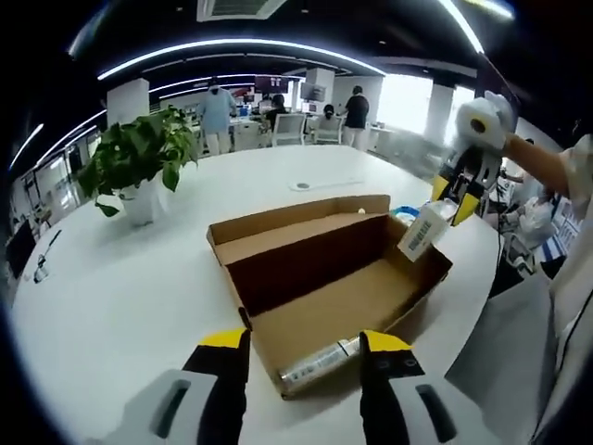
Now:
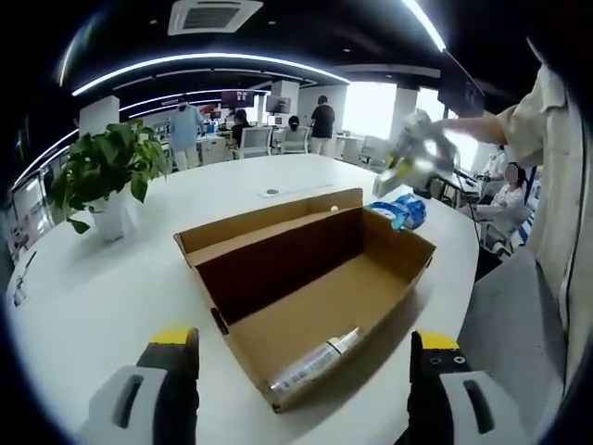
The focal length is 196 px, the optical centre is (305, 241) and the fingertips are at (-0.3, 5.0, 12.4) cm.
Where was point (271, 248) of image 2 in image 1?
[297, 251]
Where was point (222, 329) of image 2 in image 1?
[247, 326]
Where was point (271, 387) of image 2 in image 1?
[282, 377]
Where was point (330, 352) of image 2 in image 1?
[338, 352]
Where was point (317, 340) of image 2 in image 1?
[329, 339]
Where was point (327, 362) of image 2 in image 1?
[334, 360]
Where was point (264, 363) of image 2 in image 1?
[279, 356]
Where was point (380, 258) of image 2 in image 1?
[399, 264]
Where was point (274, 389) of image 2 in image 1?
[284, 379]
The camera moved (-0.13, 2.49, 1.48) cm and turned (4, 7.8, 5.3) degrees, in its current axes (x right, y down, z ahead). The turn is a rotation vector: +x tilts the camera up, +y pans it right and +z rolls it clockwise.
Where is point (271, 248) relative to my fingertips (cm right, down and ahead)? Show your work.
Same point in image 1: (297, 251)
Lens distortion: small
Without the rotation = (297, 251) rotated by (-4, -7.8, -5.3) degrees = (271, 267)
Disparity in y = 267 - 248 = 19 px
Pixels from centre = 267 - 241 = 26 px
Depth = (focal length * move down - pixels from centre * move ahead) / disparity = (196 * 2.49 - 26 * 1.48) / 19 = (488.04 - 38.48) / 19 = 449.56 / 19 = 23.7 cm
Right of the camera: about -4.3 cm
Down from the camera: about 0.9 cm
From the fingertips = (right, down, depth) - fingertips = (-4.3, 0.9, 23.7) - (-0.3, 5.0, 12.4) = (-4.0, -4.1, 11.3) cm
Between the fingers? no
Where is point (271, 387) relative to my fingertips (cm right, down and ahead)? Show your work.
Same point in image 1: (282, 377)
Lens distortion: significant, but it mostly cancels in the depth
Without the rotation = (282, 377) rotated by (-4, -7.8, -5.3) degrees = (267, 405)
Disparity in y = 405 - 387 = 18 px
Pixels from centre = 405 - 241 = 164 px
Depth = (focal length * move down - pixels from centre * move ahead) / disparity = (196 * 2.49 - 164 * 1.48) / 18 = (488.04 - 242.72) / 18 = 245.32 / 18 = 13.6 cm
Right of the camera: about -3.1 cm
Down from the camera: about 12.8 cm
From the fingertips = (right, down, depth) - fingertips = (-3.1, 12.8, 13.6) - (-0.3, 5.0, 12.4) = (-2.8, 7.8, 1.2) cm
Between the fingers? no
